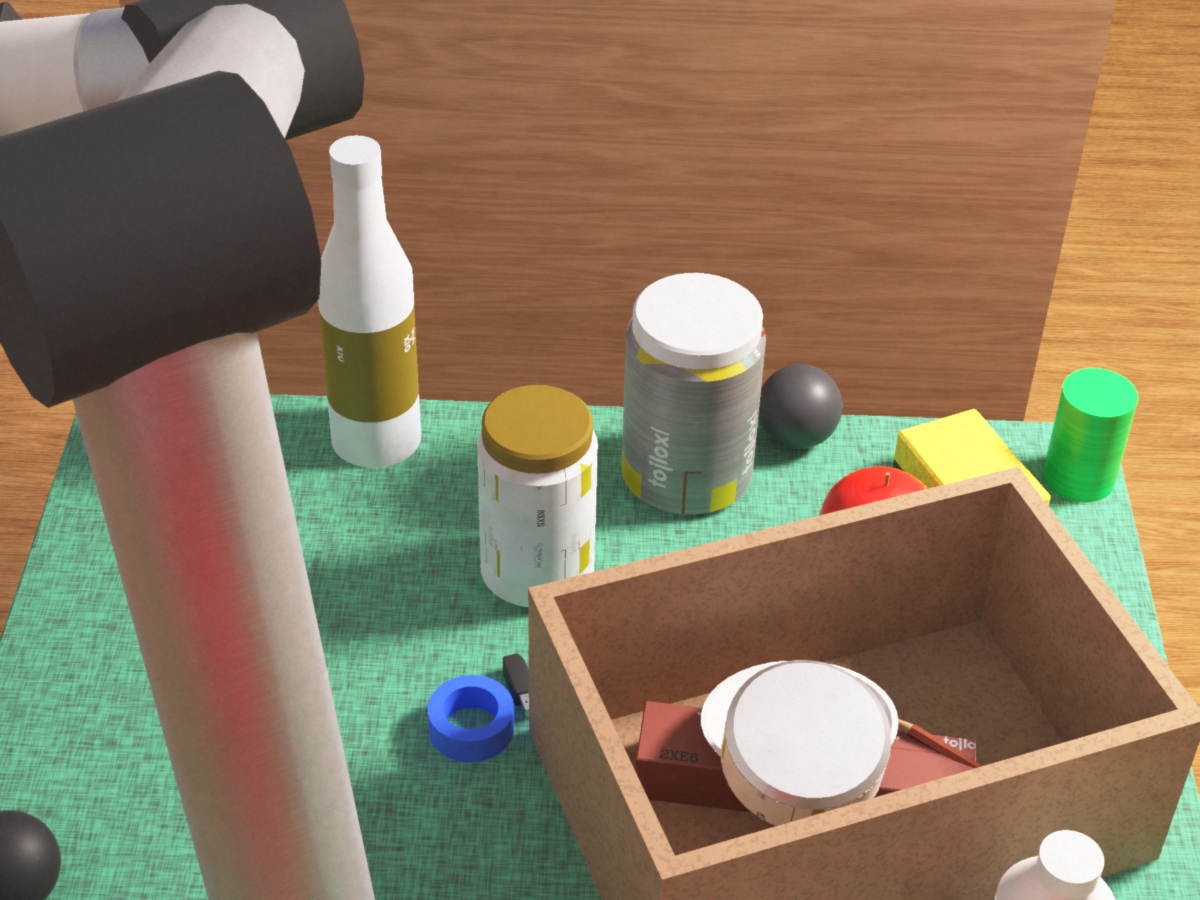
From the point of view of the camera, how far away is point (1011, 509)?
1.17 m

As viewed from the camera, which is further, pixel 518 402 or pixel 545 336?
pixel 545 336

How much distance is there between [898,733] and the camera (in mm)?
1124

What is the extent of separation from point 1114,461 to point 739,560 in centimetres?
31.8

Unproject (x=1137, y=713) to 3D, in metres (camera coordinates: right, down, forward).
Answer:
(0.288, 0.141, 1.077)

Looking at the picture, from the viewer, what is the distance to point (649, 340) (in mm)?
1219

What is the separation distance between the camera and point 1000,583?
1200 mm

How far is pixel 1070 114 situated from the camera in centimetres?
152.1

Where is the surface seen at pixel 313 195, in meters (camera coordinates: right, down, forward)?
(-0.227, -0.202, 1.594)

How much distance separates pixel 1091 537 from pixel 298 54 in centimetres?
63.0

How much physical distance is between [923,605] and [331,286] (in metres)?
0.41

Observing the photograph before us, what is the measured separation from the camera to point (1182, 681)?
224.1 cm

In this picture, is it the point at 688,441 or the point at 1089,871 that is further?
the point at 688,441

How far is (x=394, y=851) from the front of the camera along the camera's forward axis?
110.5 centimetres

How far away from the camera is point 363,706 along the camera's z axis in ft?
3.87

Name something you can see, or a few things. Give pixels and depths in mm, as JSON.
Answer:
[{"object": "bottle", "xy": [367, 318], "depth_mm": 1245}, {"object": "can", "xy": [804, 741], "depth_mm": 1018}]

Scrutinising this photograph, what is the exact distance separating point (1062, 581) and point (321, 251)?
0.74m

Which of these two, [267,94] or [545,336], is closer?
[267,94]
